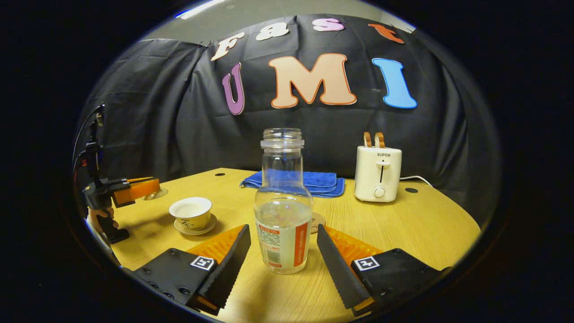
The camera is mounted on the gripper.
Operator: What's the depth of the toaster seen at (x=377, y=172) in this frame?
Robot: about 28.7 centimeters
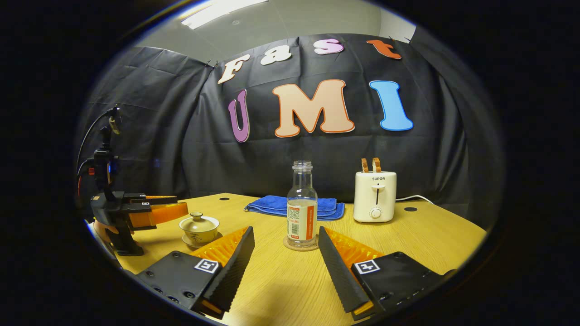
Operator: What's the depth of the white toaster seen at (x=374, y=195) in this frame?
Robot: about 31.1 centimeters
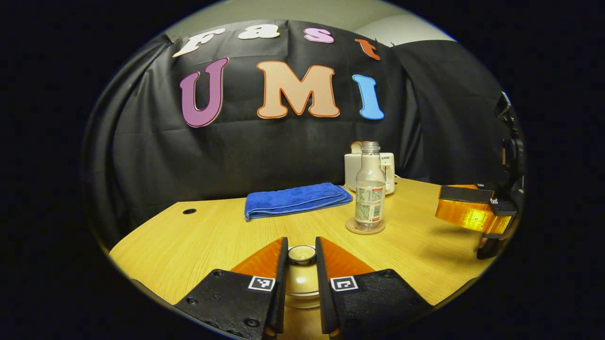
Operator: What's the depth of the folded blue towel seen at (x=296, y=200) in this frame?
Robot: about 46.8 centimeters
